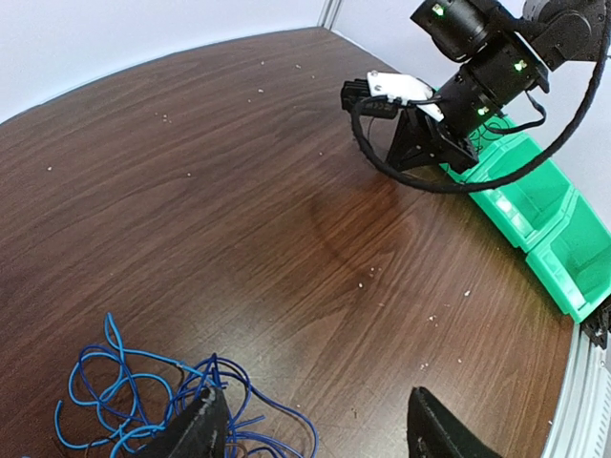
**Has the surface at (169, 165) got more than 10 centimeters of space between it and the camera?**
Yes.

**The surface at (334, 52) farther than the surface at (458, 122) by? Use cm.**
26.4

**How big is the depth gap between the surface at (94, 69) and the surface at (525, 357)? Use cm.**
5.7

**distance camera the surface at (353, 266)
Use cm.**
28.6

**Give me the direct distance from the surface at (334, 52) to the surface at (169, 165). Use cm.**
41.5

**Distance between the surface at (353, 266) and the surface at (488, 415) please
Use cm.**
19.3

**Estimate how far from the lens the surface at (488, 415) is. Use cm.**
23.6

